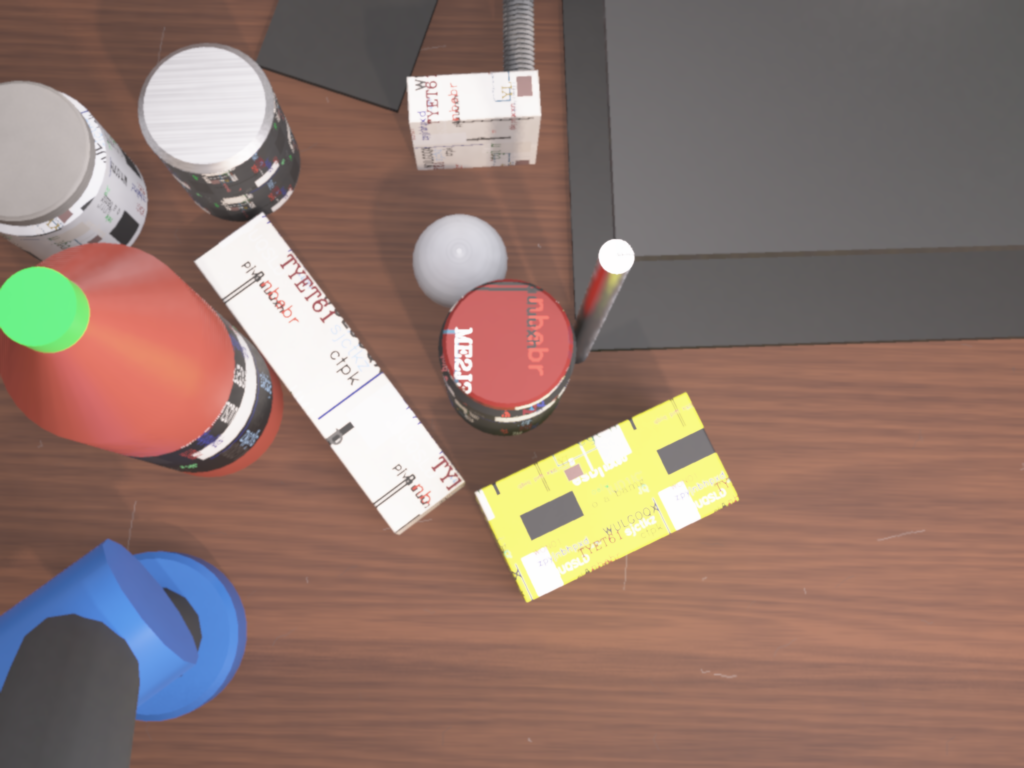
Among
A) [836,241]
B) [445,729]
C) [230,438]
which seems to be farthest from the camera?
[445,729]

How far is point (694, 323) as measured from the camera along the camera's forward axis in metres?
0.798

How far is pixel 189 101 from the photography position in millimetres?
707

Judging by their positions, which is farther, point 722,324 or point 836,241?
point 722,324

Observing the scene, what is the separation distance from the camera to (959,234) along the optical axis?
0.555m

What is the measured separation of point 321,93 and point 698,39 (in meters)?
0.330

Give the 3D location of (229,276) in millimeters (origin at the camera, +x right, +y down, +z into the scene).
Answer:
(-167, -63, 769)

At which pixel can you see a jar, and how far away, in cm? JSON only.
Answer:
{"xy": [506, 356], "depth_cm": 67.0}

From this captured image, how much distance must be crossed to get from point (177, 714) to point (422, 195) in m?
0.342

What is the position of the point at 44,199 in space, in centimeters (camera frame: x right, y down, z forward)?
(-24.9, -9.8, 69.4)

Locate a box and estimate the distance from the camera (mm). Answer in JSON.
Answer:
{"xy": [330, 373], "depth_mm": 763}

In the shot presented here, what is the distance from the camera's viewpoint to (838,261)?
2.639 feet

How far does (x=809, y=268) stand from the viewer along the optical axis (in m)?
0.803

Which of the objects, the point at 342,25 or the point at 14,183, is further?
the point at 342,25

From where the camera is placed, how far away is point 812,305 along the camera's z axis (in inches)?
31.51

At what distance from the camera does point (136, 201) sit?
0.782 m

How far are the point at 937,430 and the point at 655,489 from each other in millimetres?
208

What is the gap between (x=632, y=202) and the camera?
55.4 centimetres

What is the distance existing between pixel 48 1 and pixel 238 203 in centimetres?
20.1
